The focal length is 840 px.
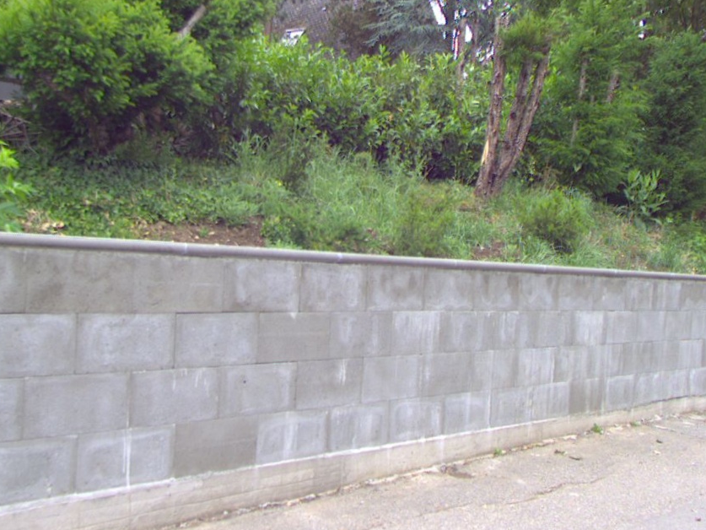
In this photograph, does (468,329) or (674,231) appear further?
(674,231)

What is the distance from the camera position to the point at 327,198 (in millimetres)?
7206

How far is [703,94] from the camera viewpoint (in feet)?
42.7

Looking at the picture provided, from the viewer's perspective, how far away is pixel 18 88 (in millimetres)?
6257

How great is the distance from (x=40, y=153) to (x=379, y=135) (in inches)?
183

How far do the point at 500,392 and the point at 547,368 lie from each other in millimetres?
573

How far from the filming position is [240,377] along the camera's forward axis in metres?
4.08

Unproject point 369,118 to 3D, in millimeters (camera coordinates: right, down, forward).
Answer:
(168, -1616, 9699)

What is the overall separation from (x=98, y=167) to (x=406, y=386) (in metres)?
2.94

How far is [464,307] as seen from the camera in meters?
5.34

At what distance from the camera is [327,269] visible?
4488mm

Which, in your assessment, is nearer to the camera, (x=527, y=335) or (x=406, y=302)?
(x=406, y=302)

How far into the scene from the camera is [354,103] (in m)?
9.72

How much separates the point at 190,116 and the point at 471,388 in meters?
3.97

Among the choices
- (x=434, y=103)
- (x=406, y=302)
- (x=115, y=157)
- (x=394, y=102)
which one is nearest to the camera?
(x=406, y=302)

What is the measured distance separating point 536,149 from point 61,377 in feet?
33.1

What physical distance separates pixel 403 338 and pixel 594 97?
7.74 metres

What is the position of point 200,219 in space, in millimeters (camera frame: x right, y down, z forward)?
(-1146, -327, 6179)

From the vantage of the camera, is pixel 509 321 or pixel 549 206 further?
pixel 549 206

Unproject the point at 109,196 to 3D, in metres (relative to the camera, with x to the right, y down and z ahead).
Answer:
(-1.69, -0.46, 5.70)

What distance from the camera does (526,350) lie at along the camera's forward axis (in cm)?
586

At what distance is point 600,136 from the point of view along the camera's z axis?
1125 centimetres

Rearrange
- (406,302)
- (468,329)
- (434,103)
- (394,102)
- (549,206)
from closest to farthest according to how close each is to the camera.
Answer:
(406,302) → (468,329) → (549,206) → (394,102) → (434,103)
